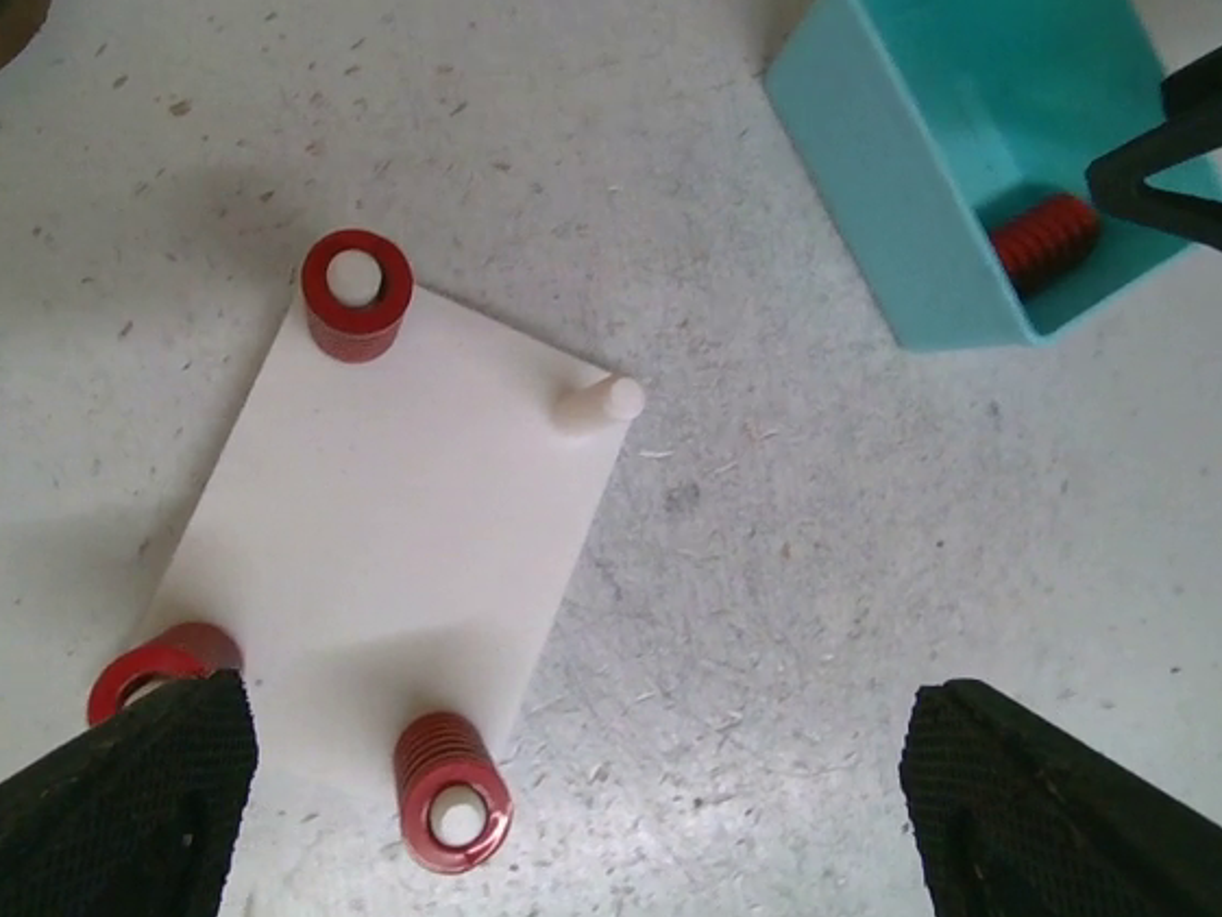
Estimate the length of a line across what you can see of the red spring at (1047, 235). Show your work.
Actual size ≈ 2.8 cm
Edge pixels: (1032, 210), (1068, 269)
Size in the image = √((1068 − 1032)² + (269 − 210)²) = 69 px
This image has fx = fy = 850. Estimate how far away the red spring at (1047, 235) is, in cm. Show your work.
Depth = focal length × actual size ÷ size in the image = 850 × 2.8 ÷ 69 = 34.5 cm
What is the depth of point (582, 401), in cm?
26.0
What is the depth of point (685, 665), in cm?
31.2
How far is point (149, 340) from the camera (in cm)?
27.7
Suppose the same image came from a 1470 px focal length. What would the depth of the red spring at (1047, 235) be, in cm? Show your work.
Depth = focal length × actual size ÷ size in the image = 1470 × 2.8 ÷ 69 = 59.7 cm
